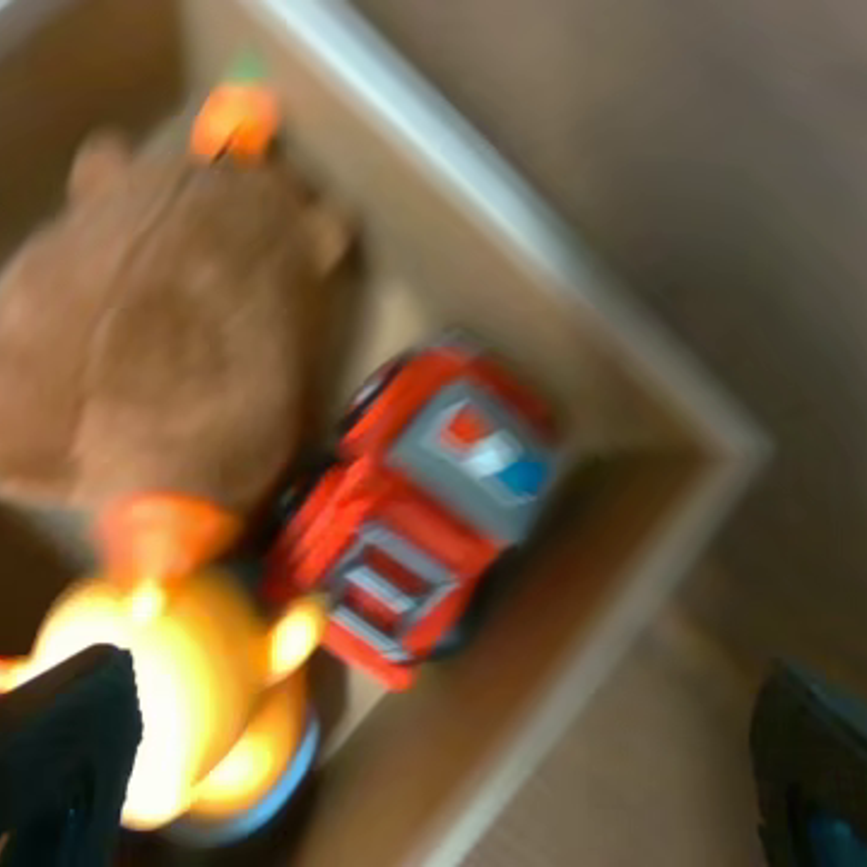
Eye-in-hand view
> Which way would a fan aimed from the brown plush toy at the red toy truck push the air, left or right as seen by the camera?
A. right
B. left
A. right
> If the brown plush toy and the red toy truck exchange spots in this image, where does the brown plush toy sit relative to the red toy truck, right or left?
A. left
B. right
B. right
